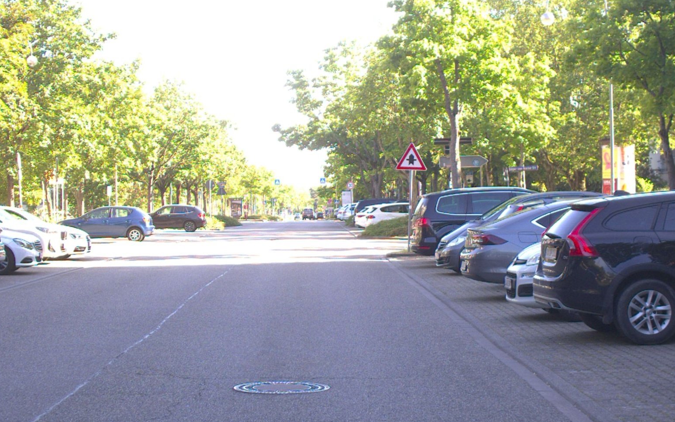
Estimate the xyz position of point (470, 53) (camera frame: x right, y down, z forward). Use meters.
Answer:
(3.68, -4.33, 41.47)

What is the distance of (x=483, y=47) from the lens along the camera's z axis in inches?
1674

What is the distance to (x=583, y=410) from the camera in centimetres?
1112

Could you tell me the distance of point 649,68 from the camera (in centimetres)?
3656

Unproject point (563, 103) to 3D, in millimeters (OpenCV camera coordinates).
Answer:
(10246, -4818, 67931)

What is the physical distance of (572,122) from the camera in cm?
6443

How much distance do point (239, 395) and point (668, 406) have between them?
3301 mm

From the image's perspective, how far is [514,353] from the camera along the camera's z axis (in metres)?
15.4

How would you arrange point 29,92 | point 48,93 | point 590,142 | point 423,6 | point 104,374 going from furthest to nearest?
1. point 590,142
2. point 48,93
3. point 29,92
4. point 423,6
5. point 104,374

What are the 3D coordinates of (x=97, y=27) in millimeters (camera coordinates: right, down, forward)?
(-9643, -7298, 59954)

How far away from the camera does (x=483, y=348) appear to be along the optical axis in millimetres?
15825

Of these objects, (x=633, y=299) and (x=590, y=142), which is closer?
(x=633, y=299)

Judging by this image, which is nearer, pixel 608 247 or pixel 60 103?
pixel 608 247

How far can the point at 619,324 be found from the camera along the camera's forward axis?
14.9 metres

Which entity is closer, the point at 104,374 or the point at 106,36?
the point at 104,374

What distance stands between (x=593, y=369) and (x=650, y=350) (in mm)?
1576

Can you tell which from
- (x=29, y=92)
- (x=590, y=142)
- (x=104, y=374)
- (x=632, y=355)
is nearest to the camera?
(x=104, y=374)

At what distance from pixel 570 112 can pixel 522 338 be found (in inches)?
1923

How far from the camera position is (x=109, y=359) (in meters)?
14.7

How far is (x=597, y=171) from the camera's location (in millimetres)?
78668

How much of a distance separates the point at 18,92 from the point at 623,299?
40.4m

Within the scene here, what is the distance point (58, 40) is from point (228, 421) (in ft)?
167

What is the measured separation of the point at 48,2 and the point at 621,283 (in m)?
51.6
